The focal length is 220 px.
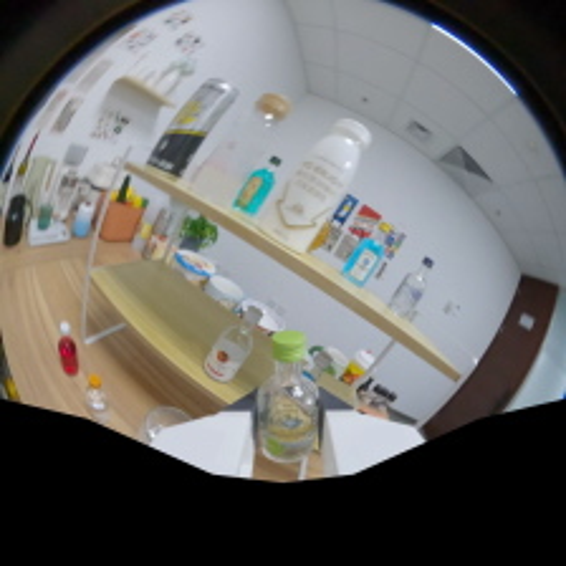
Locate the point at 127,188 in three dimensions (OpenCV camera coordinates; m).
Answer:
(-0.516, -0.321, 0.541)

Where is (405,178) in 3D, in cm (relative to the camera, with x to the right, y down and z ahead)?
(117.5, -102.4, 169.9)

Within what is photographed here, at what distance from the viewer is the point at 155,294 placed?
0.304 metres

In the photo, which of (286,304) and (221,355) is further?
(286,304)

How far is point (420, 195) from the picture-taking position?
1.701m

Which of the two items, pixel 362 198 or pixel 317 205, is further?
pixel 362 198

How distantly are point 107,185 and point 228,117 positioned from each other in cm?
105.5

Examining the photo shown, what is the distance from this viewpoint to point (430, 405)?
6.594ft

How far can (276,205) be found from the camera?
188 mm

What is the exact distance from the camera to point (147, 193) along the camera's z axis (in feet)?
3.541

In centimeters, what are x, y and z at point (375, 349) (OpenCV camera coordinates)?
(92.3, 65.7, 201.5)

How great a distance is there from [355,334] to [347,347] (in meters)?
0.150

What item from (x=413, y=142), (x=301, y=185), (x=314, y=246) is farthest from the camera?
(x=413, y=142)

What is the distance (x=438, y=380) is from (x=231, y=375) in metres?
2.766

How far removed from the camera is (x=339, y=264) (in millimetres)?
1945

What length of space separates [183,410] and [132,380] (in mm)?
106

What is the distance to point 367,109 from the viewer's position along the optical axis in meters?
1.502

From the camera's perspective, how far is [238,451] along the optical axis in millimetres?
62

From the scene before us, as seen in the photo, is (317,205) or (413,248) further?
(413,248)

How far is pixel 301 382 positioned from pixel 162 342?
0.204 metres

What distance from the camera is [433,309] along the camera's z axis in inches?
72.92

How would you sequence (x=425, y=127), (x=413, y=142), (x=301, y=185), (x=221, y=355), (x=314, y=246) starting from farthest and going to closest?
(x=413, y=142), (x=425, y=127), (x=314, y=246), (x=221, y=355), (x=301, y=185)

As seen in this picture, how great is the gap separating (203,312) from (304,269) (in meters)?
0.237
